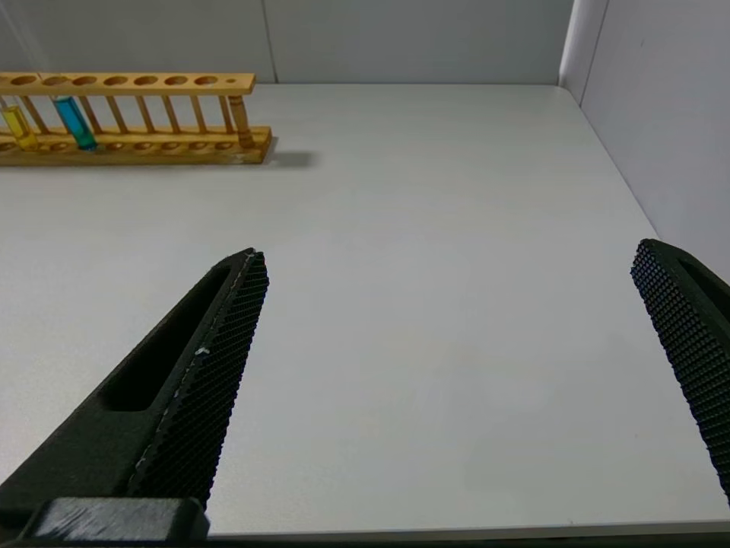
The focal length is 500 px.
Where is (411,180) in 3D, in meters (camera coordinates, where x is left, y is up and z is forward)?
(-0.054, 0.104, 0.556)

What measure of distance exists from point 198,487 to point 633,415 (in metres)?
0.317

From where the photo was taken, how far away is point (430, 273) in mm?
428

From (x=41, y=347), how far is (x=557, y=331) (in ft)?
1.171

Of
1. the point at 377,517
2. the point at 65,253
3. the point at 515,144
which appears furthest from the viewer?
the point at 515,144

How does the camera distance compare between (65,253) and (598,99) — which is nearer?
(65,253)

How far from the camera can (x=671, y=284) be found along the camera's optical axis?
102 millimetres

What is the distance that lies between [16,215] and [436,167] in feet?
1.360

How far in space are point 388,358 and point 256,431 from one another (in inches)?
4.04

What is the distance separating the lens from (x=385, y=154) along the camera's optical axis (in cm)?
60.4

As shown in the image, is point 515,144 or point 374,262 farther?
point 515,144

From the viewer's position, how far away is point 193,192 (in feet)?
1.727

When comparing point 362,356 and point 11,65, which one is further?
point 11,65

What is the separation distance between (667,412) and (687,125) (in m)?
0.285

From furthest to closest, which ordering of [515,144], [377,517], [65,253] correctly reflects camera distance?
1. [515,144]
2. [65,253]
3. [377,517]

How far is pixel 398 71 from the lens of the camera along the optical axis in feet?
2.498

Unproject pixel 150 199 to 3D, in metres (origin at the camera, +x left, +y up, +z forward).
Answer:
(0.211, 0.074, 0.512)

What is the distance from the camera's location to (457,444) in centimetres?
29.0

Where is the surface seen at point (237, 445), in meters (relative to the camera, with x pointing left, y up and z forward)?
(0.069, -0.094, 0.277)

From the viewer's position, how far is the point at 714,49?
1.319 ft

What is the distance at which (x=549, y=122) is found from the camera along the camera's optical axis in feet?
2.217

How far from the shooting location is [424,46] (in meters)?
0.737

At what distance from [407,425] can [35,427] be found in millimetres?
201
